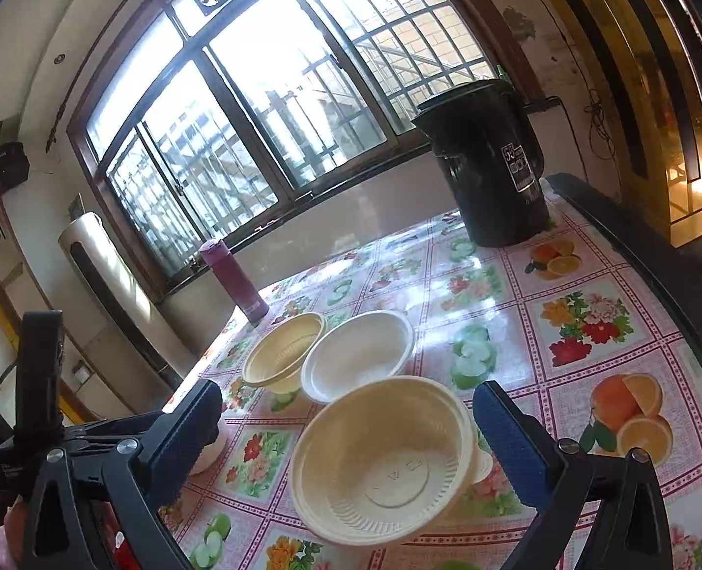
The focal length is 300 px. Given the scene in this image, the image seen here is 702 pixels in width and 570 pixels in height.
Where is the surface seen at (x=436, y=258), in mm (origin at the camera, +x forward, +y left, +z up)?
(504, -147, 45)

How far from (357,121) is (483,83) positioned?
1117 millimetres

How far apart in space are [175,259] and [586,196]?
232.1 cm

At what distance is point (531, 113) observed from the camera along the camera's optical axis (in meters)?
0.948

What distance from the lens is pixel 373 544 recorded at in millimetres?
128

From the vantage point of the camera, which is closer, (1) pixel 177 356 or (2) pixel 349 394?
(2) pixel 349 394

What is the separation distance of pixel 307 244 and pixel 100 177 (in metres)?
1.855

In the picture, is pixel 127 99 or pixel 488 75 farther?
pixel 127 99

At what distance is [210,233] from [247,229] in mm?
310

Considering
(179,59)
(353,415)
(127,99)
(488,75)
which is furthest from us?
(127,99)

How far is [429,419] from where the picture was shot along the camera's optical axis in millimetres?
226

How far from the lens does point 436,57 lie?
111.5 cm

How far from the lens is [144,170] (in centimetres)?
162.1

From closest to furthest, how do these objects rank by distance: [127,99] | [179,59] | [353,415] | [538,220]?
1. [353,415]
2. [538,220]
3. [179,59]
4. [127,99]

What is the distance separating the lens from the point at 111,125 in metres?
1.414

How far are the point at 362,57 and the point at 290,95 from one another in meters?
0.408

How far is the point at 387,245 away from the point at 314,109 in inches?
41.12

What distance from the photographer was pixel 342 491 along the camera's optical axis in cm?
21.4

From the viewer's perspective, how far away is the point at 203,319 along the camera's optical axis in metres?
1.978

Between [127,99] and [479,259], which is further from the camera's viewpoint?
[127,99]

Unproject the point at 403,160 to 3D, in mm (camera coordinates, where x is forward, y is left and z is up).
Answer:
(1194, -222, 529)

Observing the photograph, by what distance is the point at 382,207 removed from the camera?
52.11 inches

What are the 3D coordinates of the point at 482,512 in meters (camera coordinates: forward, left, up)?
(0.148, -0.091, -0.154)
